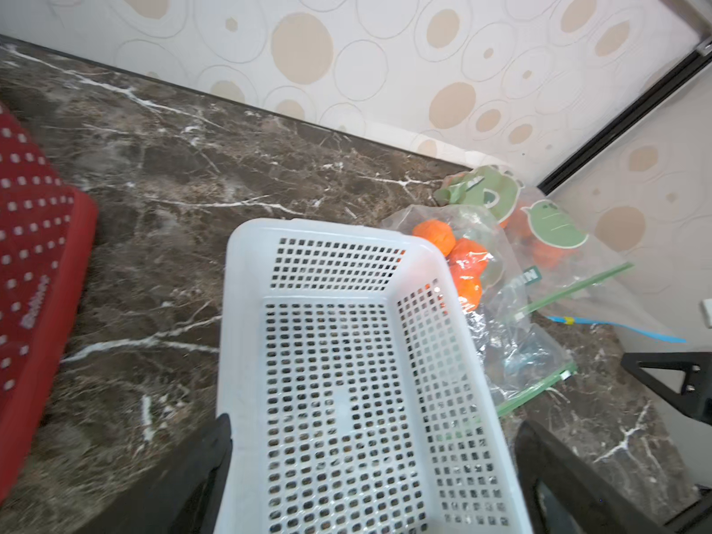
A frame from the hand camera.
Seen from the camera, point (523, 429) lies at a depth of 3.5 inches.
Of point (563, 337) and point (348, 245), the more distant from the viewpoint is point (563, 337).
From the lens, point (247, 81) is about 21.3 inches away.
